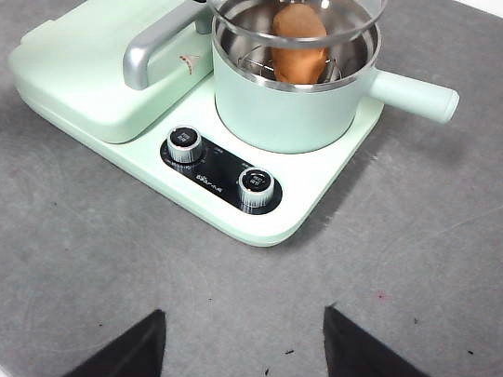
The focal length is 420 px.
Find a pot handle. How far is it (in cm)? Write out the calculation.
Position in the image: (431, 101)
Endpoints: (372, 81), (454, 109)
Apparent span = √((454 - 372)² + (109 - 81)²) = 87 px
Physical span ≈ 7.7 cm
Distance from the camera = focal length · physical span / apparent span = 420 · 7.7 / 87 = 37.2 cm
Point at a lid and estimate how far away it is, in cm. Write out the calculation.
Position in the image: (346, 19)
Endpoints: (225, 24), (372, 24)
Apparent span = 372 - 225 = 147 px
Physical span ≈ 13.2 cm
Distance from the camera = focal length · physical span / apparent span = 420 · 13.2 / 147 = 37.7 cm
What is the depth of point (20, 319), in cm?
38.3
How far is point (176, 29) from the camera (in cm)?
40.9
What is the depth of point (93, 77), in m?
0.420
